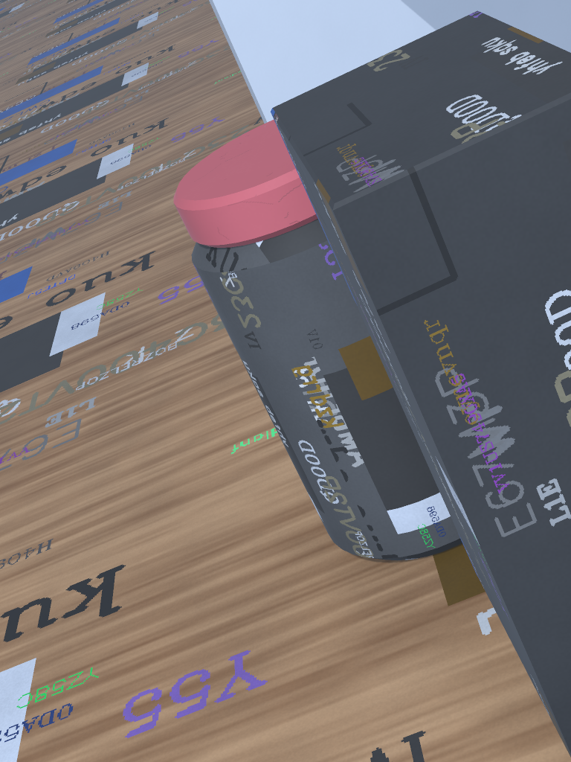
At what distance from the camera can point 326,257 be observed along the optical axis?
0.34 metres

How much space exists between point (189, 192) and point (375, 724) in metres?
0.15

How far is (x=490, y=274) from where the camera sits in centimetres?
23.5

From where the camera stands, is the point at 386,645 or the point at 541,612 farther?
the point at 386,645

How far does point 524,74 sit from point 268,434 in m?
0.27

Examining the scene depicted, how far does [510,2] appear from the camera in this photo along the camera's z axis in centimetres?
57.8

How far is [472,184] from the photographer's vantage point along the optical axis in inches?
8.97

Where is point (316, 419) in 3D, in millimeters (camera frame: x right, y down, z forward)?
(9, 11, 363)

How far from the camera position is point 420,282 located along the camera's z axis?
0.23m

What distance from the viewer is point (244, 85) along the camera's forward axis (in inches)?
42.17

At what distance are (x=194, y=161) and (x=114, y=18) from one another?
97.6 cm

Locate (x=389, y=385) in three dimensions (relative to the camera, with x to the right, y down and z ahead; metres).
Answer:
(0.029, 0.001, 0.354)

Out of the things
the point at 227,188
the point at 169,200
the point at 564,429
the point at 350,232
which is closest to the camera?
the point at 350,232

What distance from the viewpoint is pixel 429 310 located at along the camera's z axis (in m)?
0.24

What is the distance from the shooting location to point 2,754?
1.283 feet

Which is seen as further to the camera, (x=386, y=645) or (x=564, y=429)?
(x=386, y=645)

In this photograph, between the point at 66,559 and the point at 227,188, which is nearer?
the point at 227,188

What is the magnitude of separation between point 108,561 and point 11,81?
53.23 inches

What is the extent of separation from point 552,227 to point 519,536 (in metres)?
0.07

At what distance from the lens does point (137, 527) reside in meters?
0.48

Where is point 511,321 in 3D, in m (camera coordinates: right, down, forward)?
(0.043, -0.011, 0.239)

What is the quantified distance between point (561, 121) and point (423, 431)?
0.262 ft

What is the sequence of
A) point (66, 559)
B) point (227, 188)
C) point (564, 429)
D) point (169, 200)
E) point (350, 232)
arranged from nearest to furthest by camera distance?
point (350, 232), point (564, 429), point (227, 188), point (66, 559), point (169, 200)
